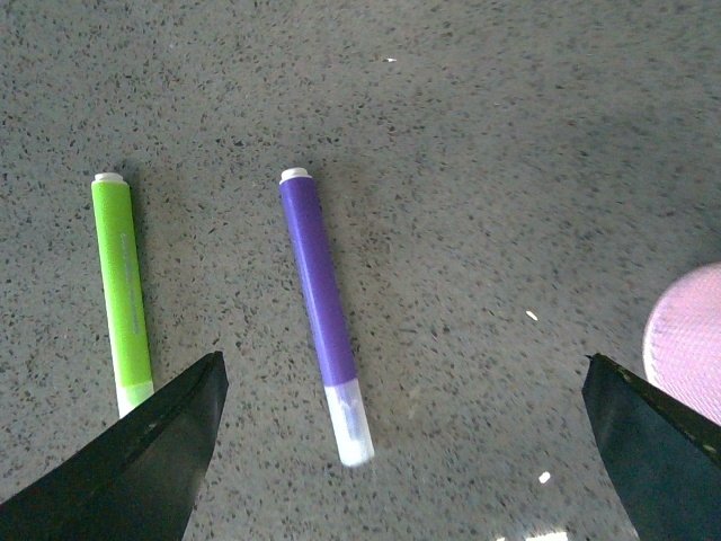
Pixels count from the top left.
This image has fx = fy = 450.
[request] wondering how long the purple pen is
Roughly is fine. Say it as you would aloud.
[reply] one hundred thirty-two millimetres
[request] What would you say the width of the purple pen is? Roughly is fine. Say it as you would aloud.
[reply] fourteen millimetres
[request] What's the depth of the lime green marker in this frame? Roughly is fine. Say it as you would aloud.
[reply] one hundred ninety-eight millimetres
